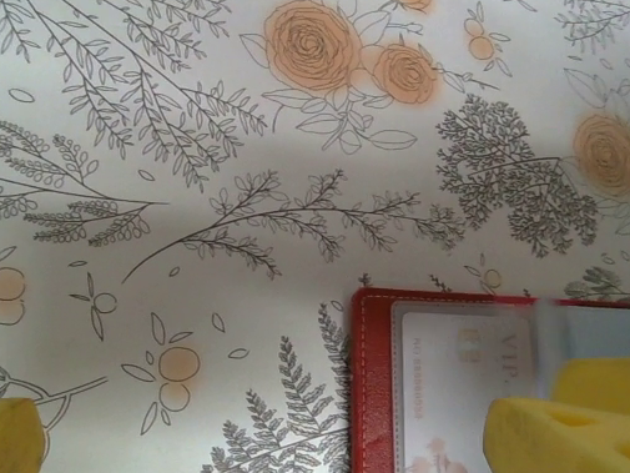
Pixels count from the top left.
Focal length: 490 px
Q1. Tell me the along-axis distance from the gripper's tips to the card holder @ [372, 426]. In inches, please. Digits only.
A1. 2.0

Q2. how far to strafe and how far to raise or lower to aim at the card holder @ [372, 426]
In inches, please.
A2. 1.3 to the right, 2.2 down

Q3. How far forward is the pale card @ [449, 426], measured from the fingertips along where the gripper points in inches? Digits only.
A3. 2.3

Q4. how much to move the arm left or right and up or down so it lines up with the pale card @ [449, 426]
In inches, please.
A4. 2.5 to the right, 2.6 down

